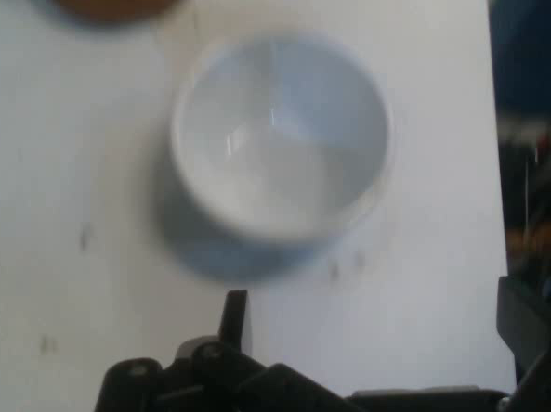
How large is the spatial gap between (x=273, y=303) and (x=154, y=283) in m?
0.072

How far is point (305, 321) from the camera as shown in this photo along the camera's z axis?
1.104 feet

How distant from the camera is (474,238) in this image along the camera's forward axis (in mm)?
362

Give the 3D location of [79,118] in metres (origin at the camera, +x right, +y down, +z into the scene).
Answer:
(-0.127, -0.057, 0.366)

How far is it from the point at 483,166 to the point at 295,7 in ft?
0.569

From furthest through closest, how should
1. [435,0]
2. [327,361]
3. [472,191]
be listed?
[435,0], [472,191], [327,361]

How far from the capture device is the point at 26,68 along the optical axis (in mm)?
374

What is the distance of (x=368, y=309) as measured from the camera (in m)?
0.342

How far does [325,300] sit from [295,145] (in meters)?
0.099

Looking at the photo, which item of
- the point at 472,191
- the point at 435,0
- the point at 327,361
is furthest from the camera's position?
the point at 435,0

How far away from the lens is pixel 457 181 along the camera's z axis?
0.374m

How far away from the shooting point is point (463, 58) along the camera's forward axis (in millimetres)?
406

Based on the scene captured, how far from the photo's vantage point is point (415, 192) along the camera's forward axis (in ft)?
1.212

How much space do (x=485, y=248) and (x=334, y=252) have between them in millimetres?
96

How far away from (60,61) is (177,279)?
17.0cm

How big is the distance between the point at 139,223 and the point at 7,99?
0.400 feet

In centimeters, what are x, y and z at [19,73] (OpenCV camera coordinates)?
(-16.9, -8.8, 37.3)

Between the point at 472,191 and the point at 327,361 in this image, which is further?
the point at 472,191

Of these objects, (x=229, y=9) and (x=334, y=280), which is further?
(x=229, y=9)

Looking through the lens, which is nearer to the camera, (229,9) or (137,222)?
(137,222)

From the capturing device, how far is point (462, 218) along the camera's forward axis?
0.366m

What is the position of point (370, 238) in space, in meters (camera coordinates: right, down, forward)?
(0.060, 0.020, 0.357)

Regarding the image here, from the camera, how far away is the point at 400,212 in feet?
1.194
